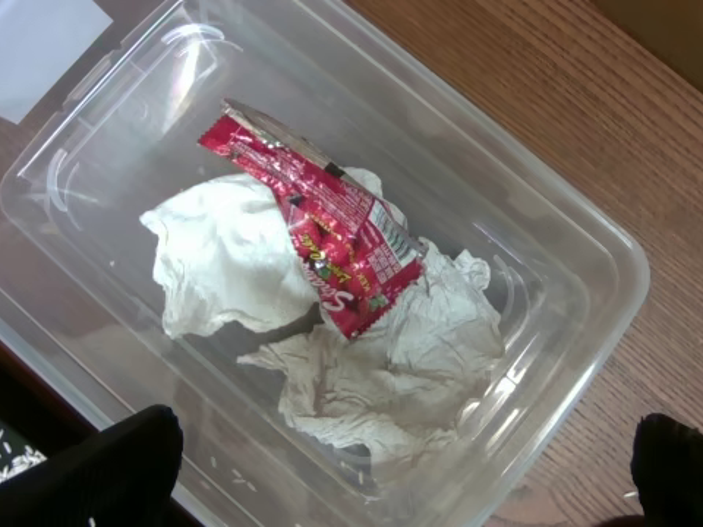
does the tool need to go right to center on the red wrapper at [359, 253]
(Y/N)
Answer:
N
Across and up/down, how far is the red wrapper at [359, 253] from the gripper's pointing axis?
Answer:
left 2.5 cm, then down 3.2 cm
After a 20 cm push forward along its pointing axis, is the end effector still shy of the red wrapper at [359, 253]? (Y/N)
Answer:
N
